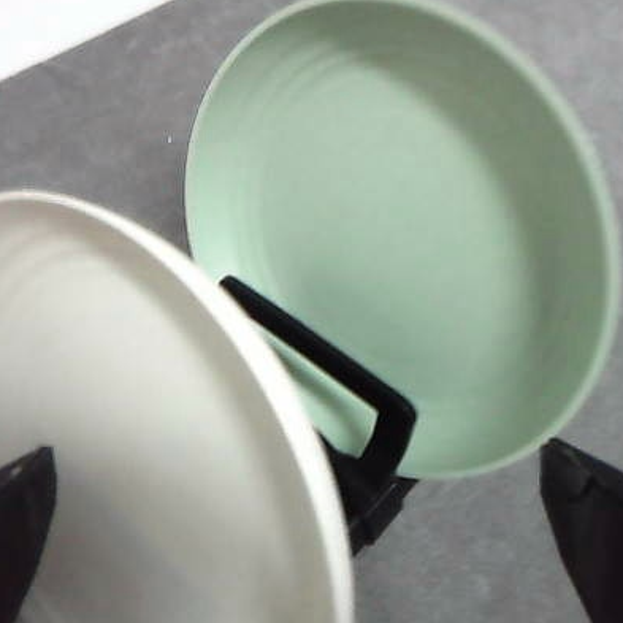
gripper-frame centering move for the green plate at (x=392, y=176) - Right: 38 mm and up: 22 mm.
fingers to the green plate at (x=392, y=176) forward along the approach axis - 200 mm.
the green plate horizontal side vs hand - Right.
